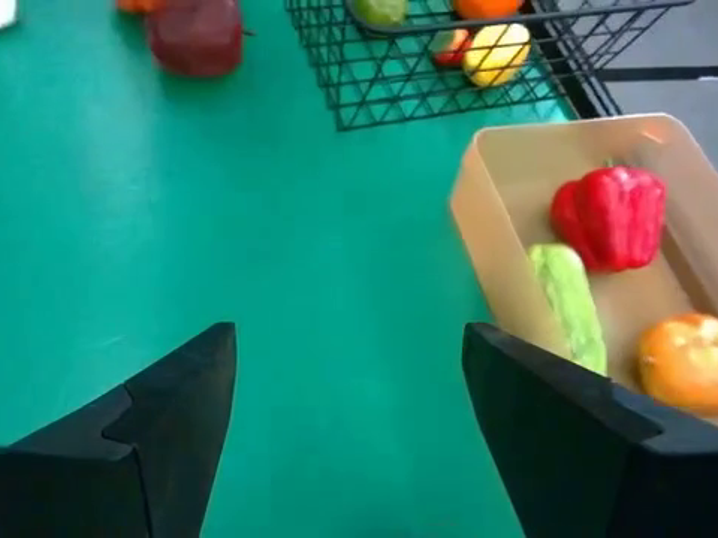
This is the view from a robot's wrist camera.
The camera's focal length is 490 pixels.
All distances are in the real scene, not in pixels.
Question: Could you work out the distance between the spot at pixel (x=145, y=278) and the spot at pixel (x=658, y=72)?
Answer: Somewhere around 2.307 meters.

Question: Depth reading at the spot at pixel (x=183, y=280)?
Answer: About 0.320 meters from the camera.

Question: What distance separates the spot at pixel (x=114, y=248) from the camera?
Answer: Around 0.318 meters.

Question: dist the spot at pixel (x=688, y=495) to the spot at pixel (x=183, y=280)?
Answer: 0.305 meters or so.

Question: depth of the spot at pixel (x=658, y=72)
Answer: The camera is 2.026 meters from the spot at pixel (x=658, y=72).

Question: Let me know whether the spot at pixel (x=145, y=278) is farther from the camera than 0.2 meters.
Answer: Yes

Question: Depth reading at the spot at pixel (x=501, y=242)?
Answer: Maybe 0.328 meters.

